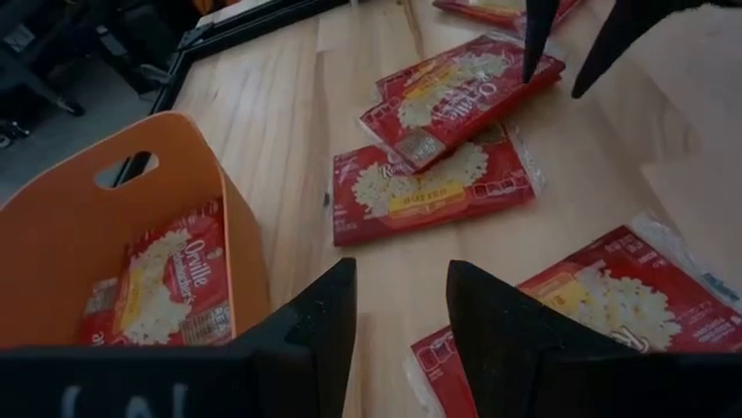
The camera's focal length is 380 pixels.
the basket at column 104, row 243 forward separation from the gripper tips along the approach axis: 0.22 m
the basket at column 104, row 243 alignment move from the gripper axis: left 0.26 m, then down 0.09 m
